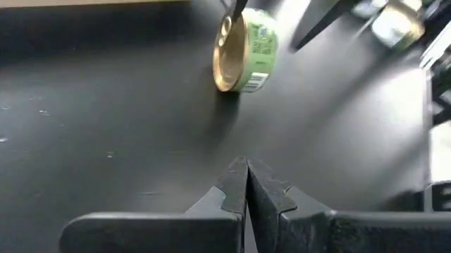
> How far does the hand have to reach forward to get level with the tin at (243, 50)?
12.3 centimeters.
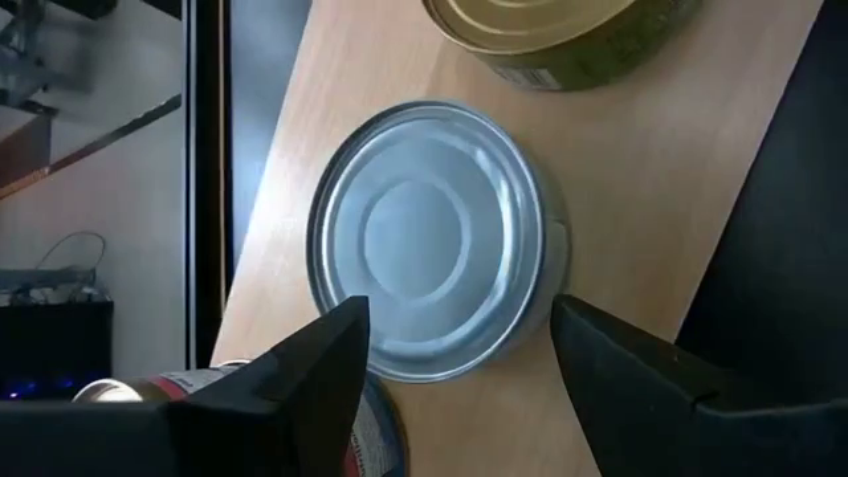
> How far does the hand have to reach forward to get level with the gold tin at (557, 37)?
2.9 centimeters.
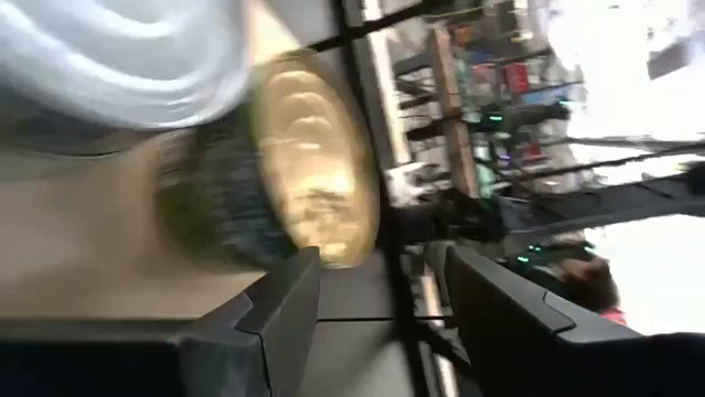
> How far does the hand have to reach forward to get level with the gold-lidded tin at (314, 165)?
2.9 centimeters.
